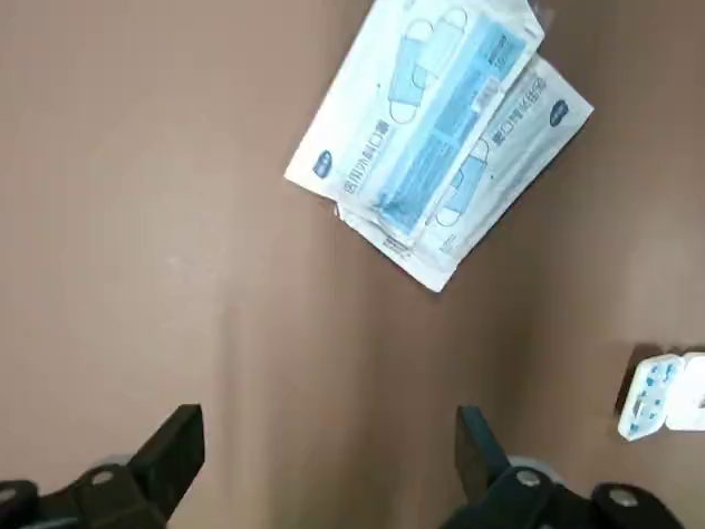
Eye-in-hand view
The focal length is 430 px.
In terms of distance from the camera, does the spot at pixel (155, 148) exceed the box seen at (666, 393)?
No.

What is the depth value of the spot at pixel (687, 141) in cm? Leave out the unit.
45.9

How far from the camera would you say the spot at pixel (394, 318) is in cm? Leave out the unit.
49.3

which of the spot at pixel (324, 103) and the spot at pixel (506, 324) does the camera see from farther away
spot at pixel (506, 324)

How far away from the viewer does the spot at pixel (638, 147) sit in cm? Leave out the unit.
45.7

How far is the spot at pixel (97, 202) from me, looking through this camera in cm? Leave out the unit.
42.6

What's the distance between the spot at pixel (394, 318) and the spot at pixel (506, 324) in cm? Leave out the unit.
13.6

